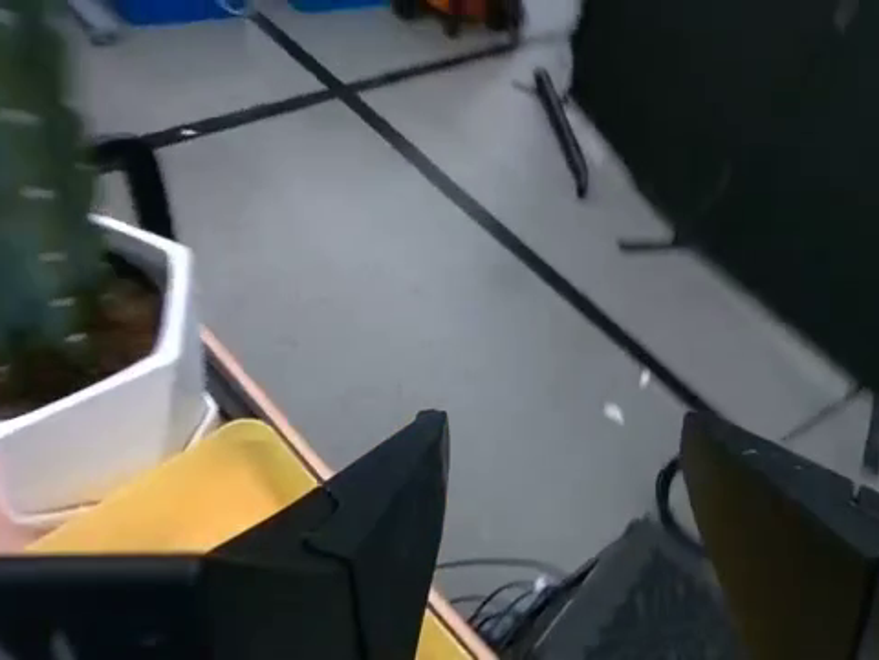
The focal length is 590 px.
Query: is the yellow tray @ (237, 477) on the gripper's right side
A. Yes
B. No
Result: B
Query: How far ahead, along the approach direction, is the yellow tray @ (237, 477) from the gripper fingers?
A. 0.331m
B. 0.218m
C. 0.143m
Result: B
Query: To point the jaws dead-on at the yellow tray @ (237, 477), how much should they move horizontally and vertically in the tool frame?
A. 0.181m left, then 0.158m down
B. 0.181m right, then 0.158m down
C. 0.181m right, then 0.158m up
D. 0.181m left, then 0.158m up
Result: A
